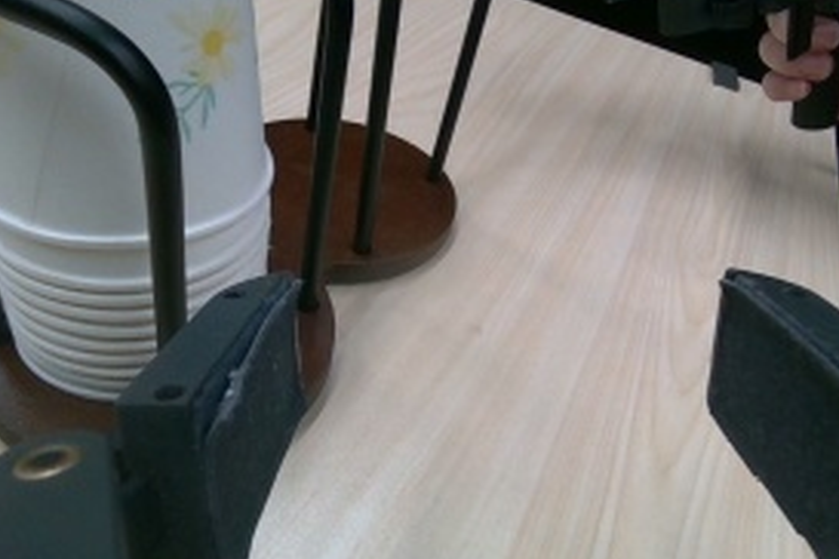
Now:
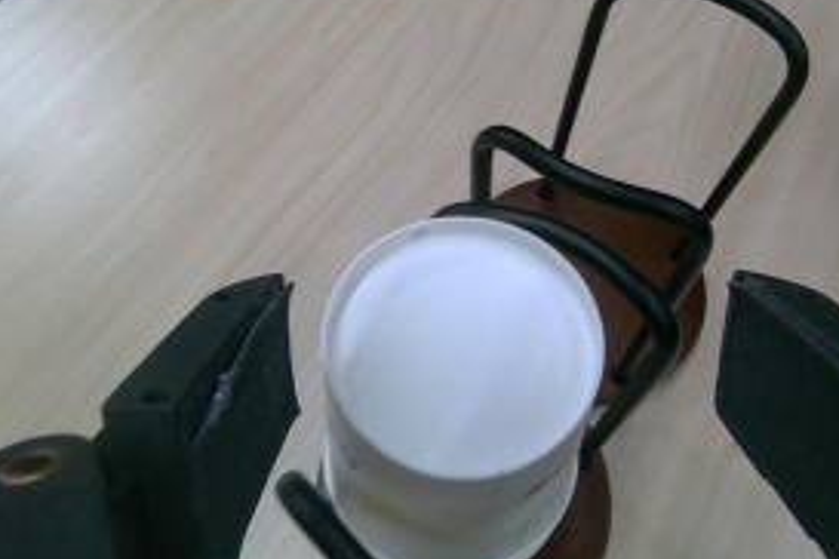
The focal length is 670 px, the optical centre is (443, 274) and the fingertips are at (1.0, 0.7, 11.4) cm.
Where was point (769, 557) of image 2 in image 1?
[505, 415]
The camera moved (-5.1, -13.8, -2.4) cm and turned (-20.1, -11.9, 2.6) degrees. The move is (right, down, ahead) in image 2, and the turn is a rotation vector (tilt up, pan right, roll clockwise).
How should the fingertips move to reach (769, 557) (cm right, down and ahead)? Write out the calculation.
Match in image 1: (505, 415)
Lens distortion: small
With the camera's turn undone = (505, 415) rotated by (20.1, 11.9, -2.6) degrees = (651, 171)
Shift in y = 171 - 557 = -386 px
Pixels from centre = 171 - 274 = -103 px
Depth = (focal length * move down - pixels from centre * move ahead) / shift = (670 * (-13.8) - (-103) * (-2.4)) / (-386) = (-9246 - 247.2) / (-386) = -9493.2 / (-386) = 24.6 cm
Right of the camera ~ 12.1 cm
Down from the camera ~ 10.5 cm
From the fingertips = (right, down, depth) - fingertips = (12.1, 10.5, 24.6) - (1.0, 0.7, 11.4) = (11.1, 9.8, 13.2) cm
Is that point where the fingertips would close? no
